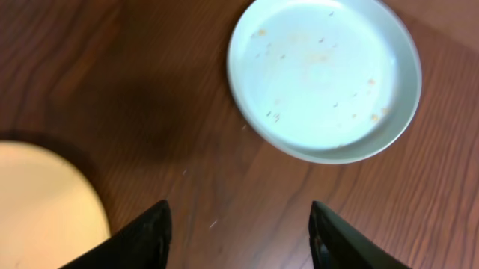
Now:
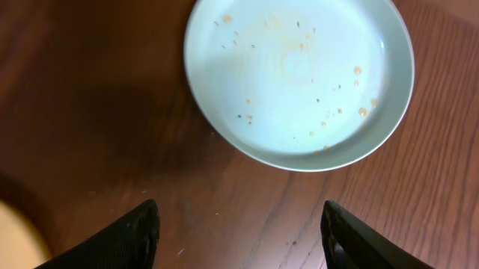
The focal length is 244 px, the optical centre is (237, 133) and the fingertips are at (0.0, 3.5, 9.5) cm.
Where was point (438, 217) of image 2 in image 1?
[438, 214]
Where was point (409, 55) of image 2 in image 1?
[415, 72]
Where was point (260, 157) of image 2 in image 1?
[284, 149]
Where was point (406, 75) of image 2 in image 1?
[413, 89]
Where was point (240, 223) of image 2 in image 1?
[264, 205]
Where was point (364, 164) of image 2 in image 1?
[374, 162]
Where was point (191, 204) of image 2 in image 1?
[224, 185]
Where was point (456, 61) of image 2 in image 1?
[458, 81]
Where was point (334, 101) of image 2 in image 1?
[350, 107]
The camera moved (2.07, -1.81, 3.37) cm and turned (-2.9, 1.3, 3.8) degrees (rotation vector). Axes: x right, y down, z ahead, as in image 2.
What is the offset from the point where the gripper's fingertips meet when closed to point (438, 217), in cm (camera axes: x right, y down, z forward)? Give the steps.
Match in image 1: (438, 214)
Lens distortion: small
Without the rotation = (438, 214) rotated by (2.9, -1.3, -3.8) degrees = (431, 186)
Shift in y = 186 - 217 = -31 px
Pixels from centre = 186 - 133 = 53 px
Depth = (focal length · move down - pixels from centre · move ahead) / shift = (244 · (-1.81) - 53 · 3.37) / (-31) = (-441.64 - 178.61) / (-31) = -620.25 / (-31) = 20.0 cm
Right of the camera ≈ 16.8 cm
Down from the camera ≈ 7.0 cm
From the fingertips = (right, down, depth) - fingertips = (16.8, 7.0, 20.0) - (0.0, 3.5, 9.5) = (16.8, 3.5, 10.5) cm
Is that point where the fingertips would close? no
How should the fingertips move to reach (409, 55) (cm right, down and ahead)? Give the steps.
Match in image 1: (415, 72)
Lens distortion: small
Without the rotation = (415, 72) rotated by (2.9, -1.3, -3.8) degrees = (404, 48)
Shift in y = 48 - 55 = -7 px, too small to triangulate
Depth by eye ≈ 20.5 cm
Right of the camera ≈ 14.6 cm
Down from the camera ≈ -6.6 cm
From the fingertips = (right, down, depth) - fingertips = (14.6, -6.6, 20.5) - (0.0, 3.5, 9.5) = (14.6, -10.1, 11.0) cm
Is that point where the fingertips would close? no
